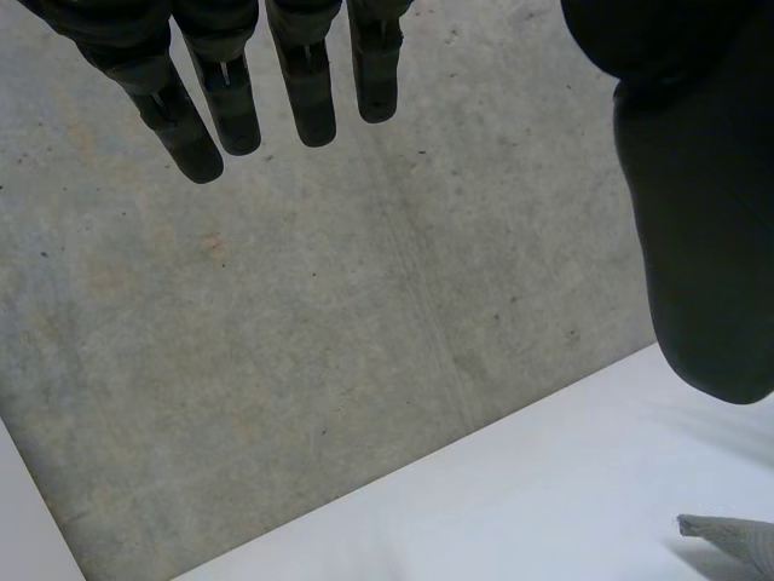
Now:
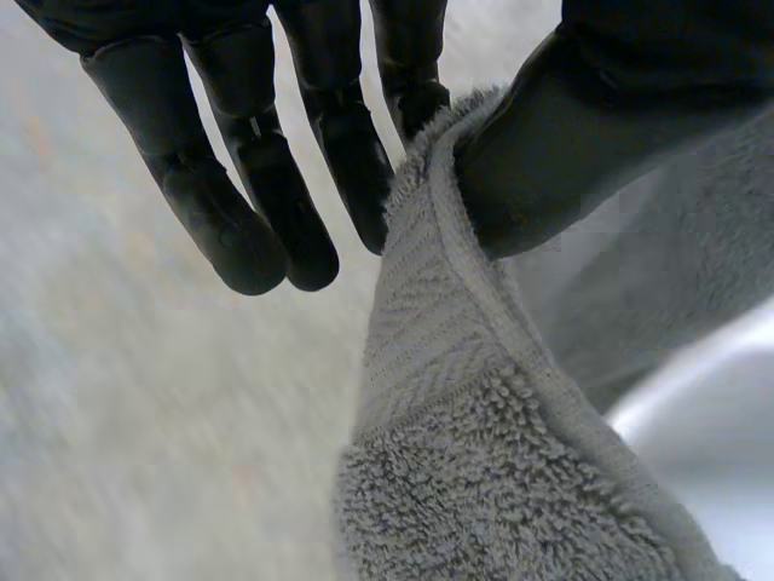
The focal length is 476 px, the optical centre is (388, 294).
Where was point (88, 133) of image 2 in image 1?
[119, 128]
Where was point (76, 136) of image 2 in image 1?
[109, 130]
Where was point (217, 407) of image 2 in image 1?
[225, 368]
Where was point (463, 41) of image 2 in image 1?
[464, 50]
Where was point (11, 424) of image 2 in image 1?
[64, 371]
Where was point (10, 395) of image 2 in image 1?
[62, 349]
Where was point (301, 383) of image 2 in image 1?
[294, 353]
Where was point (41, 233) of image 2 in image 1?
[82, 216]
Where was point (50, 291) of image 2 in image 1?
[90, 266]
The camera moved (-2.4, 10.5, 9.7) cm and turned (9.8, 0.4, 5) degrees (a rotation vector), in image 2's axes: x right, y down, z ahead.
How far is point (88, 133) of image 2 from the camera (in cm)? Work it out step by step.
Same point in image 1: (119, 128)
Lens distortion: small
Without the rotation = (119, 128) rotated by (-9.8, -0.4, -5) degrees = (116, 237)
Parallax in y = 237 - 133 = 104 px
Pixels from centre = 237 - 294 = -57 px
Depth = (focal length * move down - pixels from centre * move ahead) / parallax = (476 * 10.5 - (-57) * 9.7) / 104 = (4998 - (-552.9)) / 104 = 5550.9 / 104 = 53.4 cm
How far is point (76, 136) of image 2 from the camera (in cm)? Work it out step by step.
Same point in image 1: (109, 130)
Lens distortion: small
Without the rotation = (109, 130) rotated by (-9.8, -0.4, -5) degrees = (106, 240)
Parallax in y = 240 - 136 = 104 px
Pixels from centre = 240 - 294 = -54 px
Depth = (focal length * move down - pixels from centre * move ahead) / parallax = (476 * 10.5 - (-54) * 9.7) / 104 = (4998 - (-523.8)) / 104 = 5521.8 / 104 = 53.1 cm
